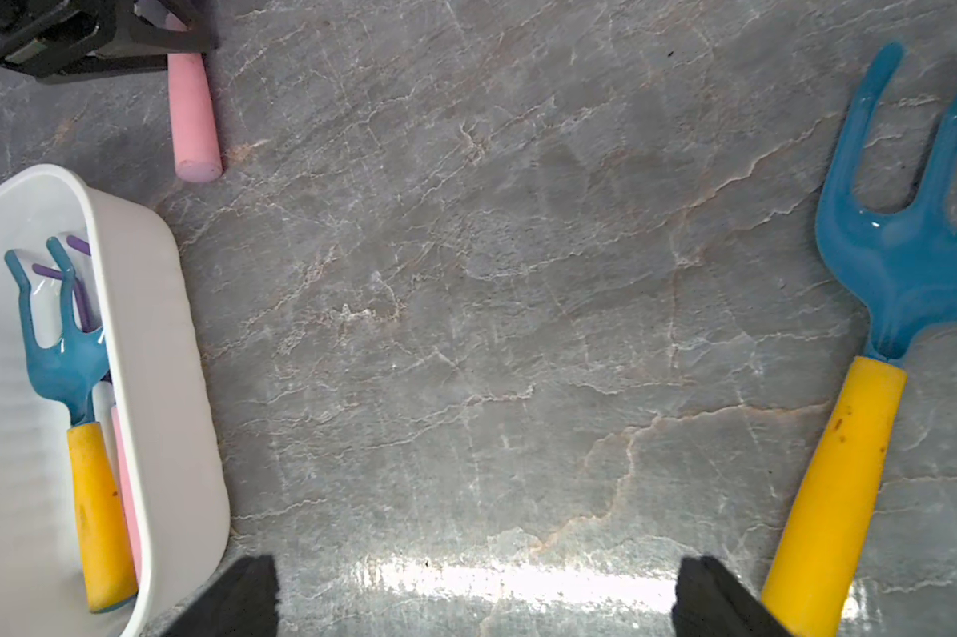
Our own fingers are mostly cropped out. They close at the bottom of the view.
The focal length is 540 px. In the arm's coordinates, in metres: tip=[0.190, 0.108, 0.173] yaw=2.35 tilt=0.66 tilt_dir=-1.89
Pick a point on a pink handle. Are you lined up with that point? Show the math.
Pink handle: at (196, 141)
Where the gripper would land if it went straight down: (591, 446)
Gap right in the picture ≈ -0.226 m
Gap up in the picture ≈ 0.157 m
Picture right, in the arm's axes = (cos(yaw), sin(yaw)) = (cos(2.35), sin(2.35)) = (-0.703, 0.711)
Picture up, in the arm's axes = (-sin(yaw), cos(yaw)) = (-0.711, -0.703)
Move = gap right × picture right + gap up × picture up = -0.226 × (-0.703, 0.711) + 0.157 × (-0.711, -0.703) = (0.047, -0.271) m
Goal = tip + move = (0.190, 0.108) + (0.047, -0.271) = (0.237, -0.163) m
Distance to move = √(0.047² + (-0.271)²) = 0.275 m
Lined up (within 0.02 m)? 0.275 ≥ 0.02, so no
